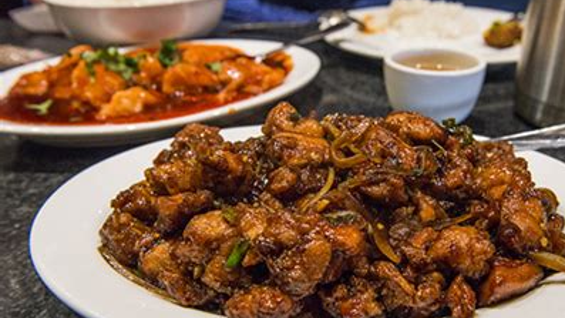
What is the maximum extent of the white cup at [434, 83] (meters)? Approximately 0.074 meters
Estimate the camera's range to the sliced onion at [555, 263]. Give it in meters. Approximately 0.471 meters
